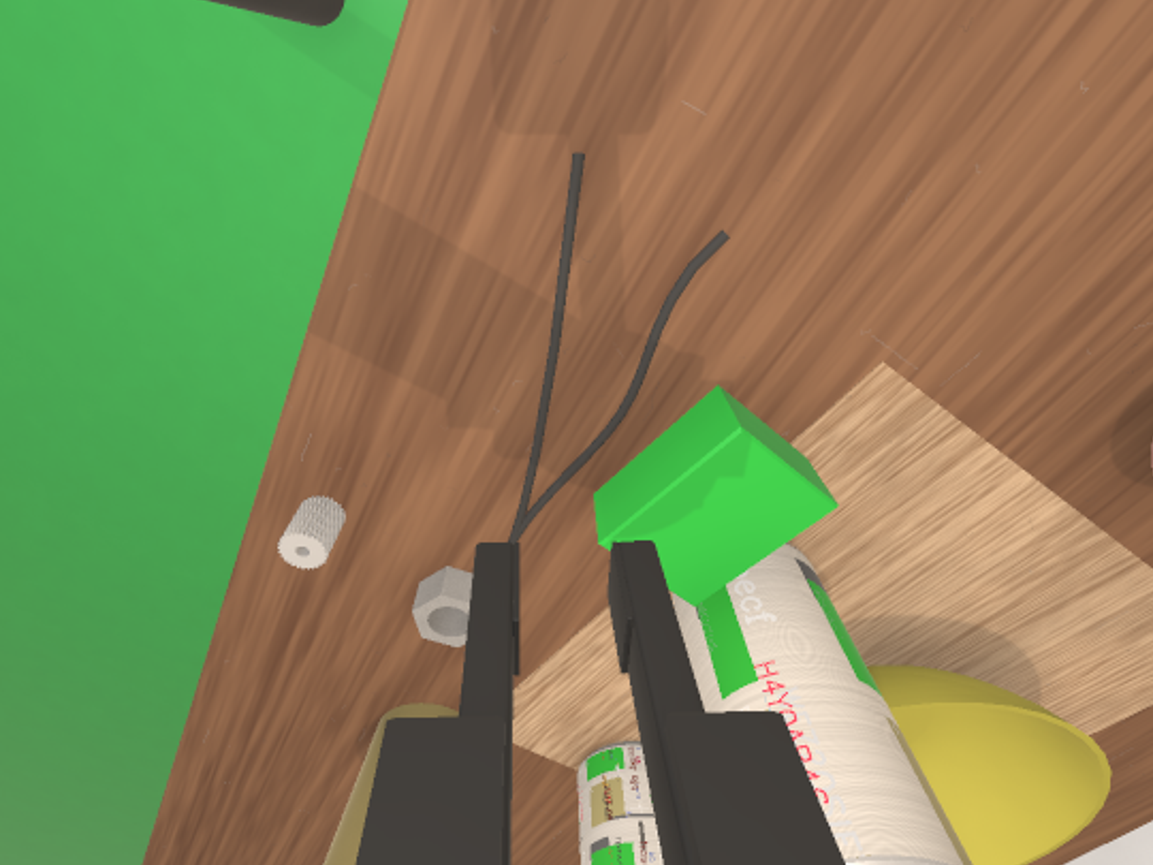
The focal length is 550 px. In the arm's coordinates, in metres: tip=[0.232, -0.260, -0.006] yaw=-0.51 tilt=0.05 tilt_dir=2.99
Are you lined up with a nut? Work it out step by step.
Nut: pixel (445, 620)
Spot straight below the gripper: (560, 382)
Offset right in the picture ≈ -0.054 m
Offset up in the picture ≈ -0.130 m
Picture right, in the arm's axes = (cos(yaw), sin(yaw)) = (cos(-0.51), sin(-0.51)) = (0.873, -0.488)
Picture up, in the arm's axes = (-sin(yaw), cos(yaw)) = (0.488, 0.873)
Move = offset right * picture right + offset up * picture up = -0.054 * (0.873, -0.488) + (-0.130) * (0.488, 0.873) = (-0.111, -0.087) m
New position = tip + move = (0.232, -0.260) + (-0.111, -0.087) = (0.121, -0.347) m
Distance to move = sqrt((-0.111)^2 + (-0.087)^2) = 0.141 m
Lined up (within 0.02 m)? 0.141 >= 0.02, so no
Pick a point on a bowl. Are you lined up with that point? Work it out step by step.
Bowl: pixel (996, 763)
Spot straight below the gripper: (560, 382)
Offset right in the picture ≈ 0.237 m
Offset up in the picture ≈ -0.217 m
Picture right, in the arm's axes = (cos(yaw), sin(yaw)) = (cos(-0.51), sin(-0.51)) = (0.873, -0.488)
Picture up, in the arm's axes = (-sin(yaw), cos(yaw)) = (0.488, 0.873)
Move = offset right * picture right + offset up * picture up = 0.237 * (0.873, -0.488) + (-0.217) * (0.488, 0.873) = (0.101, -0.305) m
New position = tip + move = (0.232, -0.260) + (0.101, -0.305) = (0.333, -0.565) m
Distance to move = sqrt(0.101^2 + (-0.305)^2) = 0.321 m
Lined up (within 0.02 m)? 0.321 >= 0.02, so no
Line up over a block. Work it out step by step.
Block: pixel (712, 496)
Spot straight below the gripper: (560, 382)
Offset right in the picture ≈ 0.055 m
Offset up in the picture ≈ -0.029 m
Picture right, in the arm's axes = (cos(yaw), sin(yaw)) = (cos(-0.51), sin(-0.51)) = (0.873, -0.488)
Picture up, in the arm's axes = (-sin(yaw), cos(yaw)) = (0.488, 0.873)
Move = offset right * picture right + offset up * picture up = 0.055 * (0.873, -0.488) + (-0.029) * (0.488, 0.873) = (0.034, -0.052) m
New position = tip + move = (0.232, -0.260) + (0.034, -0.052) = (0.266, -0.312) m
Distance to move = sqrt(0.034^2 + (-0.052)^2) = 0.062 m
Lined up already (within 0.02 m)? 0.062 >= 0.02, so no
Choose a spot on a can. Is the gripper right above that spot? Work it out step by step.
Can: pixel (825, 708)
Spot straight below the gripper: (560, 382)
Offset right in the picture ≈ 0.086 m
Offset up in the picture ≈ -0.074 m
Picture right, in the arm's axes = (cos(yaw), sin(yaw)) = (cos(-0.51), sin(-0.51)) = (0.873, -0.488)
Picture up, in the arm's axes = (-sin(yaw), cos(yaw)) = (0.488, 0.873)
Move = offset right * picture right + offset up * picture up = 0.086 * (0.873, -0.488) + (-0.074) * (0.488, 0.873) = (0.039, -0.107) m
New position = tip + move = (0.232, -0.260) + (0.039, -0.107) = (0.271, -0.367) m
Distance to move = sqrt(0.039^2 + (-0.107)^2) = 0.114 m
Lined up (within 0.02 m)? 0.114 >= 0.02, so no
